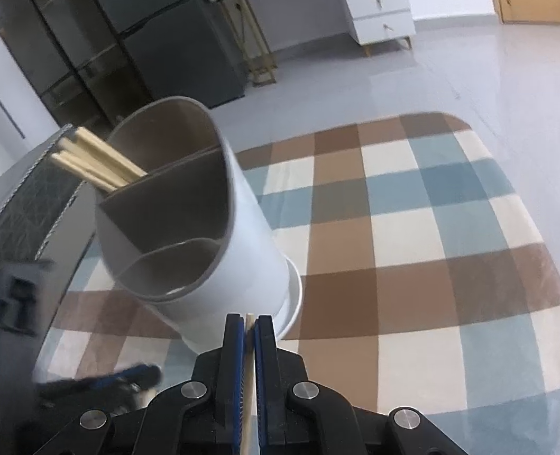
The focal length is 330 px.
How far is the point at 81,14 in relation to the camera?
130.1 centimetres

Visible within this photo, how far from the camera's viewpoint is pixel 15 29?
4.154 ft

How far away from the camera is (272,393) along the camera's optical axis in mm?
73

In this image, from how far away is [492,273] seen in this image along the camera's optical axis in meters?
0.222

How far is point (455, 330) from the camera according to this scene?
8.07 inches

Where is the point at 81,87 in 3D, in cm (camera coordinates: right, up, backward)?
(-122.3, 90.9, -164.0)

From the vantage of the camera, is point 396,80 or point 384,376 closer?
point 384,376

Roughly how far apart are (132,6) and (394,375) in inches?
71.37

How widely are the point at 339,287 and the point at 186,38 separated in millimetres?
1624

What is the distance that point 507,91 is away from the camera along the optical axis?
0.994 metres

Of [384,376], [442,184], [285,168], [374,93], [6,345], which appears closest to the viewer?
[6,345]

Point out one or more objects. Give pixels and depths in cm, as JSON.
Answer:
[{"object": "holder", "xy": [210, 223], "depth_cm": 21.8}]

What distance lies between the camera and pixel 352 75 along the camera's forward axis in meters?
1.466

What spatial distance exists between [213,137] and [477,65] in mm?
1595

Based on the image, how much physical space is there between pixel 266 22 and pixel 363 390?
7.121 feet

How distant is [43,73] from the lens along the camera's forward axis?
1.528 metres

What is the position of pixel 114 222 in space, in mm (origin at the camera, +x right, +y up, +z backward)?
(-119, 4, -214)

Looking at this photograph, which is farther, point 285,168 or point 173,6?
point 173,6
